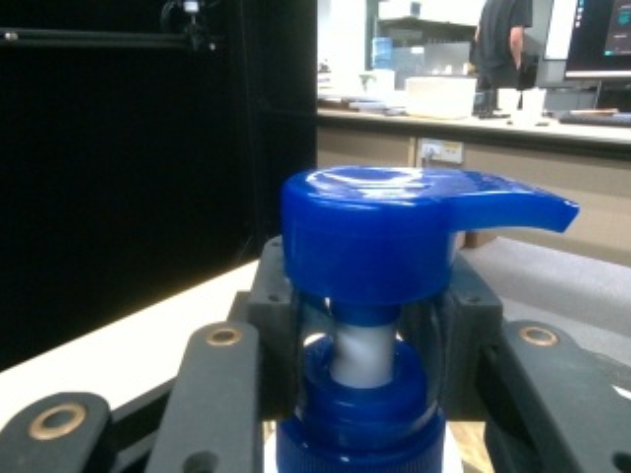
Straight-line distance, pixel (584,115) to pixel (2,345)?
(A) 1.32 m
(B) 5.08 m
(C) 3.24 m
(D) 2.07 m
(D)
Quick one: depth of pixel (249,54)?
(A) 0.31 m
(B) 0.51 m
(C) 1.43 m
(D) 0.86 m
(C)
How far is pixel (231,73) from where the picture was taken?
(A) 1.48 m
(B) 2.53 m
(A)
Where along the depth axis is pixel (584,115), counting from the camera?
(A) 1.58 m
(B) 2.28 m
(A)
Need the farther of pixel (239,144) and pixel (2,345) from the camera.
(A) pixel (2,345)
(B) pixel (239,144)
(B)
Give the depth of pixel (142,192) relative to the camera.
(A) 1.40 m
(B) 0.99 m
(A)
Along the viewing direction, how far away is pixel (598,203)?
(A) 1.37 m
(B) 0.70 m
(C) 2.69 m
(A)
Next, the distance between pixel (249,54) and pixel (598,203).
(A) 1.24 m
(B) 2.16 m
(A)
